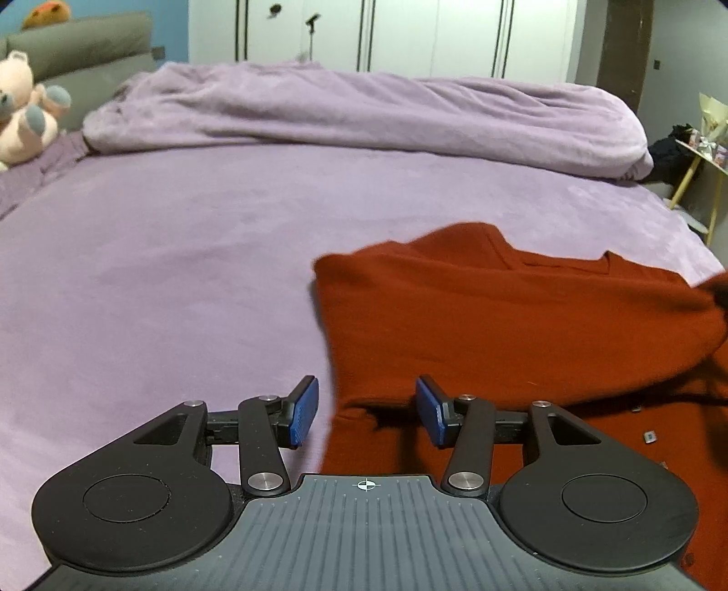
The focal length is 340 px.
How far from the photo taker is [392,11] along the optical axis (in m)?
1.399

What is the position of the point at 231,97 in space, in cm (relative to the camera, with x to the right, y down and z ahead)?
(-29.7, -45.0, 61.2)

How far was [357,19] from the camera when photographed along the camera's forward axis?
145.4 centimetres

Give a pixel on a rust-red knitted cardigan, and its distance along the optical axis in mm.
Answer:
[523, 327], 207 mm

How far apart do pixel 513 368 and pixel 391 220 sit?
9.31 inches

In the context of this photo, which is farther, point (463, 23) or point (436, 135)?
point (463, 23)

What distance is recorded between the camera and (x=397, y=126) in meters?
0.574

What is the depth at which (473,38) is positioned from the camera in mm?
1441

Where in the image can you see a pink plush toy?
[23, 113]

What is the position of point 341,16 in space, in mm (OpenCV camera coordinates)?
(-143, -1643, 1445)

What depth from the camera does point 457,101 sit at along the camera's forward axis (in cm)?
69.3

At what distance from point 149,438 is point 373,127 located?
625 mm

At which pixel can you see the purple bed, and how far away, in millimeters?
[182, 272], 274 millimeters

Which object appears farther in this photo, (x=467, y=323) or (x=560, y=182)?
(x=560, y=182)

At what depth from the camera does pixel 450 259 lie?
294mm

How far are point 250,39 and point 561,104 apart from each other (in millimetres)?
1876

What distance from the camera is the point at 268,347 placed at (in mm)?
222

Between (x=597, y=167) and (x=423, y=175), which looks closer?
(x=423, y=175)

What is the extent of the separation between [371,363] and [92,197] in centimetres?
55.6

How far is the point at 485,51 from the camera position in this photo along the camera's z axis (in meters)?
1.479
